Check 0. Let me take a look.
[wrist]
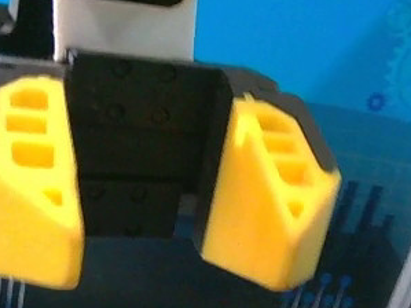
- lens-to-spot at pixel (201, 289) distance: 860 millimeters
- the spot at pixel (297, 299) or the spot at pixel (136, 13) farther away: the spot at pixel (297, 299)
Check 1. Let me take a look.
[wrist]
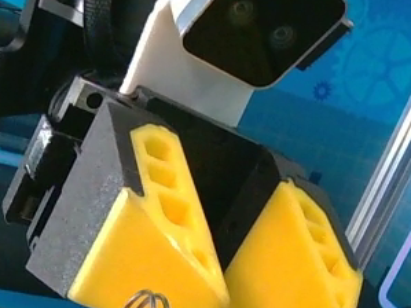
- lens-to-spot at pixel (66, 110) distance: 186 millimeters
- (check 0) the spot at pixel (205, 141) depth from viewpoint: 198 millimeters
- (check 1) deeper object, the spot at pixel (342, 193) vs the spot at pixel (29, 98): the spot at pixel (342, 193)
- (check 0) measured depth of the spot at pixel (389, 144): 859 millimeters
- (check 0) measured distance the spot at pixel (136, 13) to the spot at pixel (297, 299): 803 millimeters
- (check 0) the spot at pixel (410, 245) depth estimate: 922 millimeters
